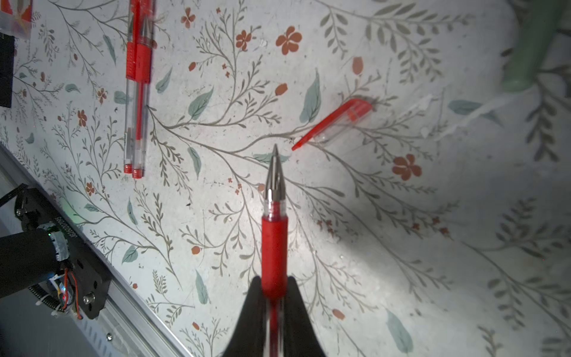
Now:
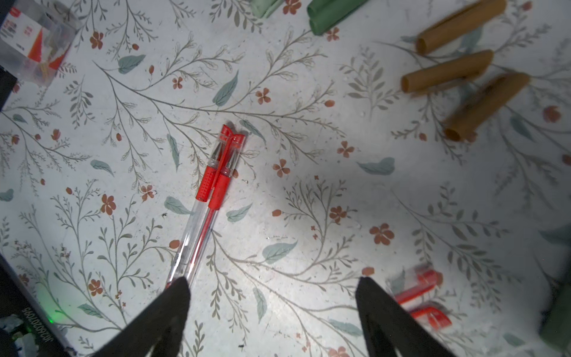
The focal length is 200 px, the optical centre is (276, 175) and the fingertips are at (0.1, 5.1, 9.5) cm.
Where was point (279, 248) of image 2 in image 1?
[200, 100]
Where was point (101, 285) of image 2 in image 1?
[92, 185]
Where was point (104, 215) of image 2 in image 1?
[82, 128]
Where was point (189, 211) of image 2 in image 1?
[131, 98]
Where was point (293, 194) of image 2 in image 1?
[202, 39]
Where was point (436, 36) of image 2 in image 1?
out of view
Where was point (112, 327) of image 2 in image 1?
[106, 216]
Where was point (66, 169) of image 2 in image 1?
[54, 102]
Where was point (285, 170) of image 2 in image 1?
[191, 17]
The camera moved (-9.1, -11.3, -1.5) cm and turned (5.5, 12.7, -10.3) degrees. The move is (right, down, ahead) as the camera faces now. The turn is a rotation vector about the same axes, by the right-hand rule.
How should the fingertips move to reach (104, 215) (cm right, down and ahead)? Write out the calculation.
Match in image 1: (82, 128)
Lens distortion: small
Corrected for the turn = (82, 128) rotated by (-5.5, -12.7, 10.3) degrees = (-6, 90)
Disparity in y = 90 - 215 = -125 px
Pixels from centre = 90 - 175 = -85 px
Depth = (focal length * move down - pixels from centre * move ahead) / disparity = (200 * (-11.3) - (-85) * (-1.5)) / (-125) = (-2260 - 127.5) / (-125) = -2387.5 / (-125) = 19.1 cm
Right of the camera: about -16.4 cm
Down from the camera: about 3.6 cm
From the fingertips = (right, down, depth) - fingertips = (-16.4, 3.6, 19.1) - (0.1, 5.1, 9.5) = (-16.5, -1.5, 9.6) cm
Would the fingertips close on that exact spot? no
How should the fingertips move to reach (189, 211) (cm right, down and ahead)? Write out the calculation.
Match in image 1: (131, 98)
Lens distortion: small
Corrected for the turn = (131, 98) rotated by (-5.5, -12.7, 10.3) degrees = (77, 73)
Disparity in y = 73 - 211 = -138 px
Pixels from centre = 73 - 175 = -102 px
Depth = (focal length * move down - pixels from centre * move ahead) / disparity = (200 * (-11.3) - (-102) * (-1.5)) / (-138) = (-2260 - 153) / (-138) = -2413 / (-138) = 17.5 cm
Right of the camera: about -7.6 cm
Down from the camera: about 2.9 cm
From the fingertips = (right, down, depth) - fingertips = (-7.6, 2.9, 17.5) - (0.1, 5.1, 9.5) = (-7.7, -2.2, 8.0) cm
Would the fingertips close on that exact spot? no
